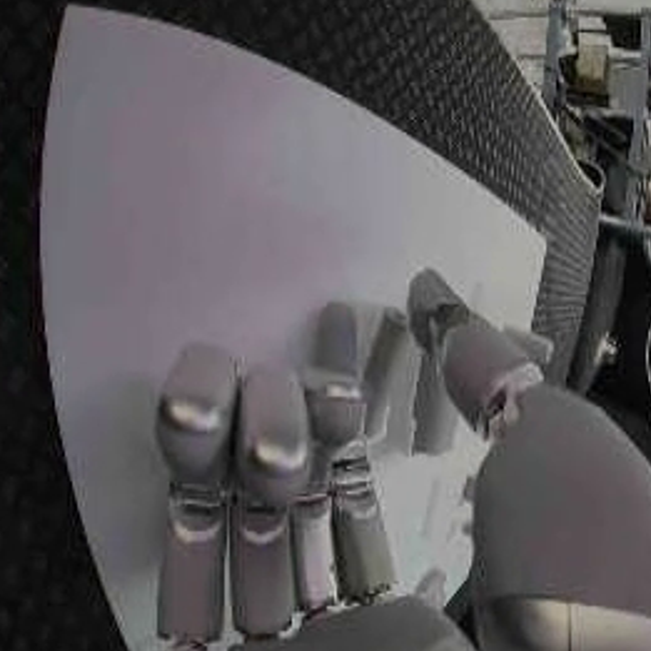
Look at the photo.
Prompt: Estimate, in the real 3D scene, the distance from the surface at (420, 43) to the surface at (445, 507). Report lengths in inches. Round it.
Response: Around 11 in.

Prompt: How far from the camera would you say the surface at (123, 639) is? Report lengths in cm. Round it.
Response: 10 cm from the camera.

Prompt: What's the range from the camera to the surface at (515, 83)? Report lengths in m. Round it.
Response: The depth is 0.21 m.

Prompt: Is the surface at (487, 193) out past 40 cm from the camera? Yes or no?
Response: No.

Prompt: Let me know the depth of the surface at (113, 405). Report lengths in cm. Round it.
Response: Estimated at 9 cm.

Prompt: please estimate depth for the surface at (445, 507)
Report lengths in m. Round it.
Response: Roughly 0.26 m from the viewpoint.

